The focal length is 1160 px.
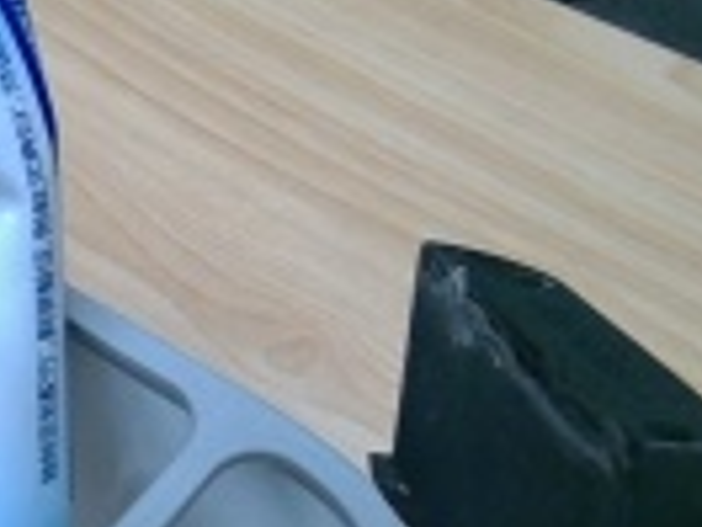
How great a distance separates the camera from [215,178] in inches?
14.00

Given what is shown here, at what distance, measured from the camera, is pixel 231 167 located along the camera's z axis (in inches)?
14.16

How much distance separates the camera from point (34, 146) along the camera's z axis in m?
0.156

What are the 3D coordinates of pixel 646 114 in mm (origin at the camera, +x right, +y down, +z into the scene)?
(88, -46, 394)

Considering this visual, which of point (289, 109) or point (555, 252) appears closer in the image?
point (555, 252)

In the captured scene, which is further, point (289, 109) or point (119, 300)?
point (289, 109)

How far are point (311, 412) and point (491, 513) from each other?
0.708 ft

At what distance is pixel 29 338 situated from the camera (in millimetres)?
163

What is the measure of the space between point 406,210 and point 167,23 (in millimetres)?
113

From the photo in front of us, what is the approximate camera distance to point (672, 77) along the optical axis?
0.407 meters

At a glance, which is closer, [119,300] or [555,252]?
[119,300]

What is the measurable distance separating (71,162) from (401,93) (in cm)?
10.9

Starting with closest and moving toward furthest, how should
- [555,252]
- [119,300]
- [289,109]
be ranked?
1. [119,300]
2. [555,252]
3. [289,109]

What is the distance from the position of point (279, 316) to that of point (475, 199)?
7.4 centimetres

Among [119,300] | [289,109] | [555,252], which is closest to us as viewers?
[119,300]

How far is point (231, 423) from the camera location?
0.168 m

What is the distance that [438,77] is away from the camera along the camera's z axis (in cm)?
39.7

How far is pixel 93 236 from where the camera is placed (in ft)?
1.102

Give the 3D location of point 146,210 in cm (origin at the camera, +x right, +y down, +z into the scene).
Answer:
(-6.1, -1.6, 34.5)

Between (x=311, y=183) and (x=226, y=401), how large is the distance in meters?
0.194

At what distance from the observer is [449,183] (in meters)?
0.365

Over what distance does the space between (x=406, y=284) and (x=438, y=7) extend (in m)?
0.126

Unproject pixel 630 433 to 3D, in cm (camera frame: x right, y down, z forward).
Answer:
(1.7, 1.1, 7.8)
